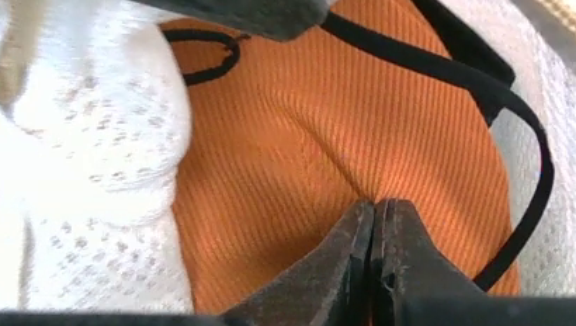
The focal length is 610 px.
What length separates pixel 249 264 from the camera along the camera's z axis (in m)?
0.166

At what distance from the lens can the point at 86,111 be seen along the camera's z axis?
130mm

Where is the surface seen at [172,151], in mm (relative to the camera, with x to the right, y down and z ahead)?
(-23, -3, 135)

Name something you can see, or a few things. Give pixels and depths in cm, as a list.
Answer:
- bra (291, 127): 16.9 cm

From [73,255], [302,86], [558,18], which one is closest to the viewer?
[558,18]

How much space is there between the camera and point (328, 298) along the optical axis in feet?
0.266

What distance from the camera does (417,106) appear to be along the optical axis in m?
0.165

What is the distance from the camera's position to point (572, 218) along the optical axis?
0.456 ft

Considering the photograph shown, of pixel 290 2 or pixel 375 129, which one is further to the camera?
pixel 375 129

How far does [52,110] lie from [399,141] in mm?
84

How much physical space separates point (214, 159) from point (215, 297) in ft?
0.118

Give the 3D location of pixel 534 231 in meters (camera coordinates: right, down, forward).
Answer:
(0.068, 0.019, 0.161)

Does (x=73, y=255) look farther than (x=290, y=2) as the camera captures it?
Yes

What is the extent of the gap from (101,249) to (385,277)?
0.080 meters

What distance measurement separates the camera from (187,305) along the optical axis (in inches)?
6.58

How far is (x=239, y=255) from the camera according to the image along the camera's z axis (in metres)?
0.166

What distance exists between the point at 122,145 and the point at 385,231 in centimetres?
5.6

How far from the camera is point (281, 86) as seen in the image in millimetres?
170
